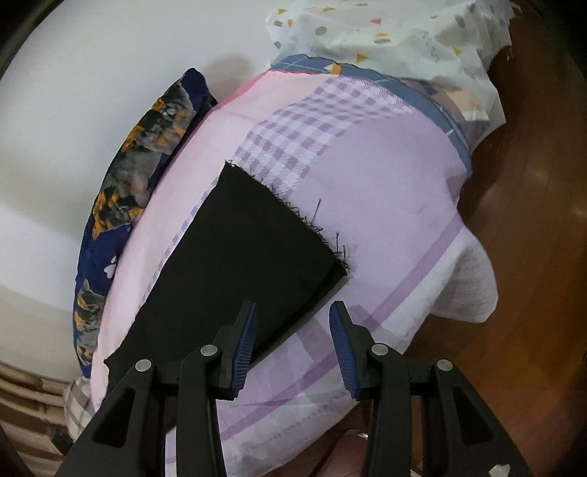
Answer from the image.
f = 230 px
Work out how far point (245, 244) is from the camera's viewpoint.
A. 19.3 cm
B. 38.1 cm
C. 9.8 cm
A. 19.3 cm
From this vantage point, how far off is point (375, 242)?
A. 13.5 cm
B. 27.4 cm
A. 13.5 cm
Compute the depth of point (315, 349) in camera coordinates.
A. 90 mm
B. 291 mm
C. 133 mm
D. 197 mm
C. 133 mm
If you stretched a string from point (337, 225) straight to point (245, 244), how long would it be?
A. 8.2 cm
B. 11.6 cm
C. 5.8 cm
A. 8.2 cm
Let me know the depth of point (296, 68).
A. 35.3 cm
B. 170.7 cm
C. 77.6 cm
A. 35.3 cm
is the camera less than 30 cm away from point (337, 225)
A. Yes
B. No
A. Yes
